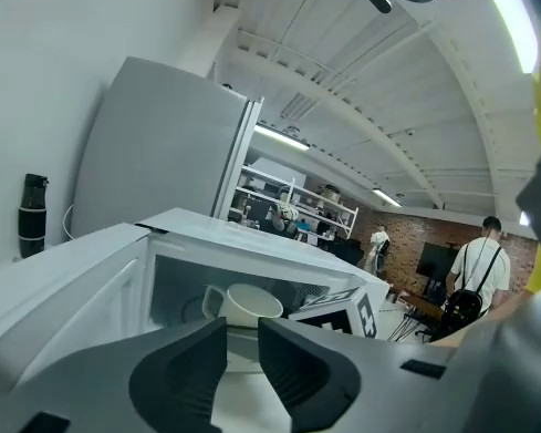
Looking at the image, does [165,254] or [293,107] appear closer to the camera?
[165,254]

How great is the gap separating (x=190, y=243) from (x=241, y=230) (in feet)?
0.652

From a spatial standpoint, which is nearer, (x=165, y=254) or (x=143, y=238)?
(x=143, y=238)

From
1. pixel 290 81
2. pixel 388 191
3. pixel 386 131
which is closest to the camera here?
pixel 290 81

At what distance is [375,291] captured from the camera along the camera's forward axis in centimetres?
27.5

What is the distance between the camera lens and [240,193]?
3.463 m

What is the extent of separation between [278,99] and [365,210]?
4676mm

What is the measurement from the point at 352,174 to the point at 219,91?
448.4 centimetres

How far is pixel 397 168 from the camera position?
3271 millimetres

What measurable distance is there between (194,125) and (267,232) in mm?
1688

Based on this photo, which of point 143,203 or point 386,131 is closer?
point 143,203

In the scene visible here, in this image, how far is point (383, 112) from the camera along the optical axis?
2.010 metres

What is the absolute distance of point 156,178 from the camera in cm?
48.4

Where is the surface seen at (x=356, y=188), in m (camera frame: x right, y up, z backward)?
(2.533, 0.833, -4.762)

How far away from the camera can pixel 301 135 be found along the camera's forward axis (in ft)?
11.573

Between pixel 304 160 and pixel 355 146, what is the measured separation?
1310 millimetres

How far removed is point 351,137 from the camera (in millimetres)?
2966

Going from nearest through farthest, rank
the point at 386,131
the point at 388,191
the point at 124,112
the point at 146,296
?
the point at 146,296 → the point at 124,112 → the point at 386,131 → the point at 388,191

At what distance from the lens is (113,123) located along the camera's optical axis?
15.08 inches

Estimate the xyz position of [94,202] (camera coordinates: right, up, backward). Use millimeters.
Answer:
(-579, 64, -386)

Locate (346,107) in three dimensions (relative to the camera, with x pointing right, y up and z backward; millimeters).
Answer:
(1107, 1544, -2143)

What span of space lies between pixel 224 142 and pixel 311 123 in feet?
9.726

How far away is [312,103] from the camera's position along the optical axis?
2410 millimetres
